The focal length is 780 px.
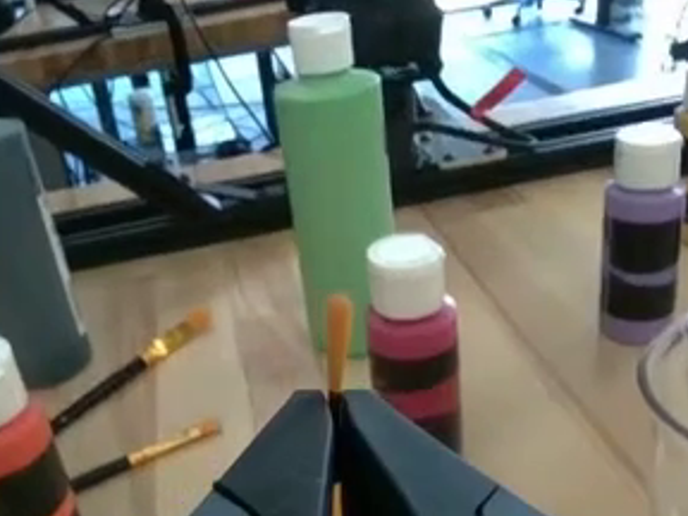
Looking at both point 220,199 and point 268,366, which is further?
point 220,199

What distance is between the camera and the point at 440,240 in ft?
1.656

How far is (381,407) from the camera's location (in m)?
0.100

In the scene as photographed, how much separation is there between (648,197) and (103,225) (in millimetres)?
377

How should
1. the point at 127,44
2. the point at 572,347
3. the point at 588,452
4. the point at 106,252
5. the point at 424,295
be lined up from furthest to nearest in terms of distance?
the point at 127,44 → the point at 106,252 → the point at 572,347 → the point at 588,452 → the point at 424,295

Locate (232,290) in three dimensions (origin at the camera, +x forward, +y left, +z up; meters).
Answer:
(0.477, 0.070, -0.020)

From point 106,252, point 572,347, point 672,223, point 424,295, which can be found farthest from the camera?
point 106,252

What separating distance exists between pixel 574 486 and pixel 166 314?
0.256 meters

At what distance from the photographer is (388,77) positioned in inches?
20.92

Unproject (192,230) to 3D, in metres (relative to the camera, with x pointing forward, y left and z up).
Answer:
(0.536, 0.106, 0.019)

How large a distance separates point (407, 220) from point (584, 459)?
0.829ft

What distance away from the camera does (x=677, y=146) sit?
13.61 inches

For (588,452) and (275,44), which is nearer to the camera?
(588,452)

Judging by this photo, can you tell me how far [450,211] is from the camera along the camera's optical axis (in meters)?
0.540

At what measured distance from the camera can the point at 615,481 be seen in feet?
0.991

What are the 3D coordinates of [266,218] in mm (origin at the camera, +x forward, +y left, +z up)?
(544, 56, 27)

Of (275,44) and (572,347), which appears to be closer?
(572,347)

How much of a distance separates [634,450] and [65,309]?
276 mm

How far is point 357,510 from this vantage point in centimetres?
9.1

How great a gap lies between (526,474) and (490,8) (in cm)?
371.3

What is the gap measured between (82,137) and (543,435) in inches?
13.23

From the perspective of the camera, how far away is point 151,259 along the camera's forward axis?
0.532 metres

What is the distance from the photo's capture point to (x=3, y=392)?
0.795 feet
